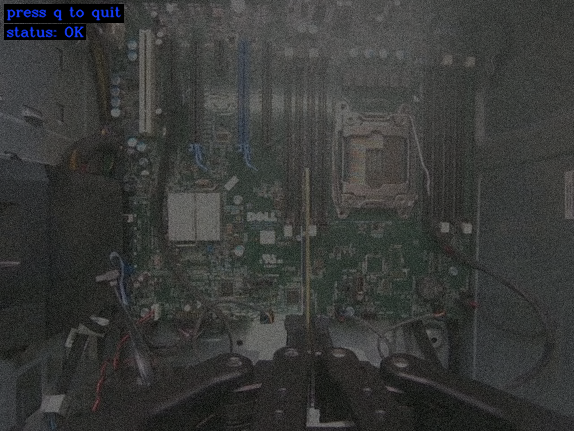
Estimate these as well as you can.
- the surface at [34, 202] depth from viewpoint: 18.7 cm
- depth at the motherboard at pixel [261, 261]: 31.5 cm
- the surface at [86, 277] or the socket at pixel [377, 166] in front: the surface at [86, 277]
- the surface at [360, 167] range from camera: 31.3 cm
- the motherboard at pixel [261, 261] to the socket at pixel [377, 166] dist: 13.3 cm
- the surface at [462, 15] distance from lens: 31.7 cm
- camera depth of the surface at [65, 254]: 20.8 cm
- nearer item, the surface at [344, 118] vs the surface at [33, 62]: the surface at [33, 62]
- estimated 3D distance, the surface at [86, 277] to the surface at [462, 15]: 37.7 cm
